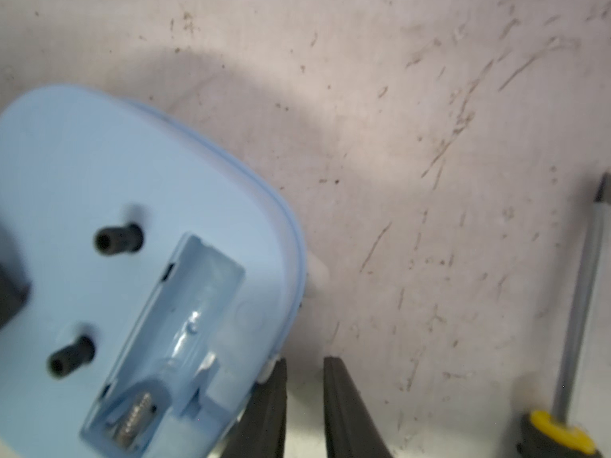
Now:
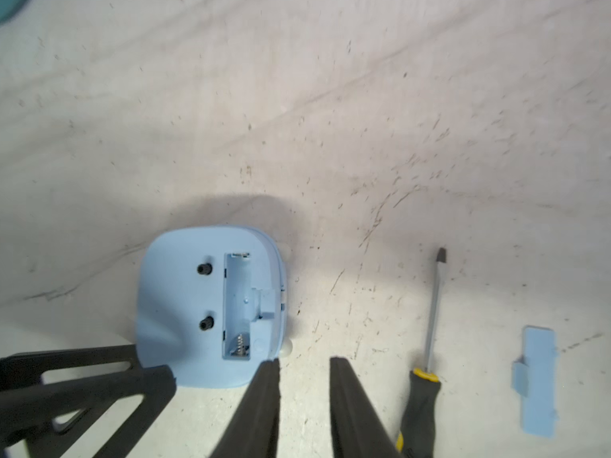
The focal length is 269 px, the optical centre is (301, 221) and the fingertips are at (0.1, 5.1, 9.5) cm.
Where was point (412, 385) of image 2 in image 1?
[525, 446]
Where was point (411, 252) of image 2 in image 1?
[532, 184]
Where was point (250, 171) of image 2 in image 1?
[192, 25]
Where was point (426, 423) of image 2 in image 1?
out of view
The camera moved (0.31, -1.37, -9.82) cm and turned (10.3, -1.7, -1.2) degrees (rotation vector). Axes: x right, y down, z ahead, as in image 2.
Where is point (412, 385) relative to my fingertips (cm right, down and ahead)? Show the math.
Same point in image 1: (525, 446)
Lens distortion: small
With the camera's turn undone = (525, 446) rotated by (-10.3, 1.7, 1.2) degrees = (581, 560)
Disparity in y = 560 − 385 = 175 px
Pixels from centre = 560 − 221 = 339 px
Depth = (focal length × move down − pixels from centre × move ahead) / disparity = (269 × (-1.37) − 339 × (-9.82)) / 175 = (-368.53 − (-3328.98)) / 175 = 2960.45 / 175 = 16.9 cm
Right of the camera ≈ 7.0 cm
Down from the camera ≈ 9.7 cm
From the fingertips = (right, down, depth) − fingertips = (7.0, 9.7, 16.9) − (0.1, 5.1, 9.5) = (6.9, 4.6, 7.4) cm
Between the fingers? no
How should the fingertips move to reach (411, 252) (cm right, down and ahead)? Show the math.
Same point in image 1: (532, 184)
Lens distortion: small
With the camera's turn undone = (532, 184) rotated by (-10.3, 1.7, 1.2) degrees = (545, 237)
Disparity in x = 545 − 411 = 134 px
Pixels from centre = 545 − 301 = 244 px
Depth = (focal length × move right − pixels from centre × move ahead) / disparity = (269 × 0.31 − 244 × (-9.82)) / 134 = (83.39 − (-2396.08)) / 134 = 2479.47 / 134 = 18.5 cm
Right of the camera = (x − centre x) × depth / focal length = (411 − 301) × 18.5 / 269 = 7.6 cm
Down from the camera = (y − centre y) × depth / focal length = (252 − 221) × 18.5 / 269 = 2.1 cm
From the fingertips = (right, down, depth) − fingertips = (7.6, 2.1, 18.5) − (0.1, 5.1, 9.5) = (7.5, -3.0, 9.0) cm
Between the fingers? no
